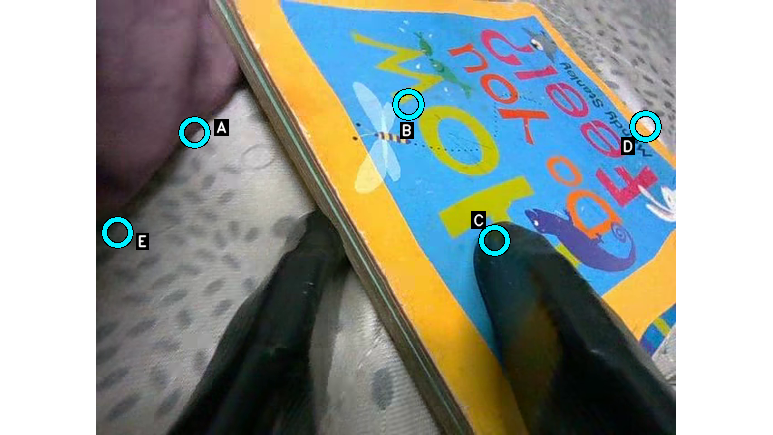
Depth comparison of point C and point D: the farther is point D.
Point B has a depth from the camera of one hundred eighteen millimetres.
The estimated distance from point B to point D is one hundred thirty-two millimetres.
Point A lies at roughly one hundred nine millimetres from the camera.
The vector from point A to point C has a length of ninety-two millimetres.
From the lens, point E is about ninety-two millimetres away.
